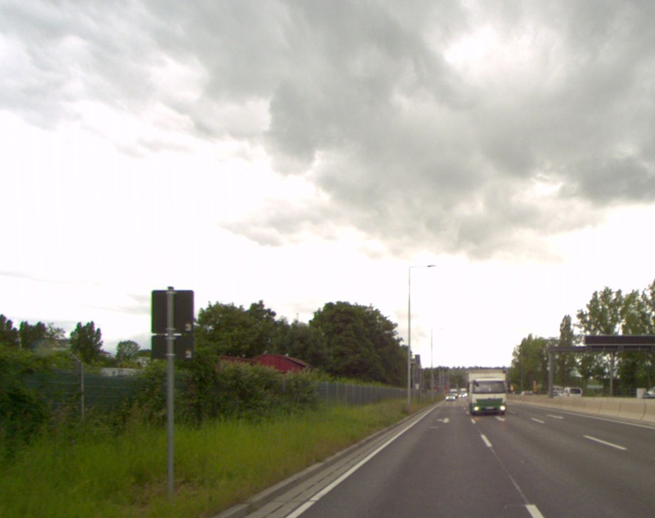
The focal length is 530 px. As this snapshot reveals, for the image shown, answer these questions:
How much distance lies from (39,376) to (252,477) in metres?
4.54

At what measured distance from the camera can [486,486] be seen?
7.92 m

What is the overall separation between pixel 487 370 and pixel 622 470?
2789 cm

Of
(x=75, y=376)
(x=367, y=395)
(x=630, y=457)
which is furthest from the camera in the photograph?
(x=367, y=395)

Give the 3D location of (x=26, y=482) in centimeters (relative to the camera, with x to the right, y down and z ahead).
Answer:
(-377, 292, 751)

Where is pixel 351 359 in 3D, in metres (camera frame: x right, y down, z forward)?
(3.02, 11.89, 64.84)

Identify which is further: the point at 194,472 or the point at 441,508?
the point at 194,472

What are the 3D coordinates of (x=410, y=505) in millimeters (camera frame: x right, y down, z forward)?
(1163, 3586, 7287)

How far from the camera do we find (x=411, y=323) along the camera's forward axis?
40.5 meters

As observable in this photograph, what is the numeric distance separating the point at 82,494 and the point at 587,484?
7.31 m

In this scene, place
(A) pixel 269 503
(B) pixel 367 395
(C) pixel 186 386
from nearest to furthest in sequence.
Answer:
(A) pixel 269 503, (C) pixel 186 386, (B) pixel 367 395

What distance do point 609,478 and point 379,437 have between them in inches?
453

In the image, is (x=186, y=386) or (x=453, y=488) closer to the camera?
(x=453, y=488)

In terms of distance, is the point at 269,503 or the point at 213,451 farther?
the point at 213,451

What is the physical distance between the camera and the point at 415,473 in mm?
10183

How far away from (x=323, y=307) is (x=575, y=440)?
213ft

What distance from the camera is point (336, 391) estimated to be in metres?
32.0

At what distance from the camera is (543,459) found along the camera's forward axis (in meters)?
10.6

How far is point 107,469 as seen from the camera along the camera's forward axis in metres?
8.16

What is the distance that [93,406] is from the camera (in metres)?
11.4

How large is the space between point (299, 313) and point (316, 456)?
4274cm

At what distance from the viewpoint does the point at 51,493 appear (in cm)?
687

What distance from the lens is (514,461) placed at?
10.6 meters
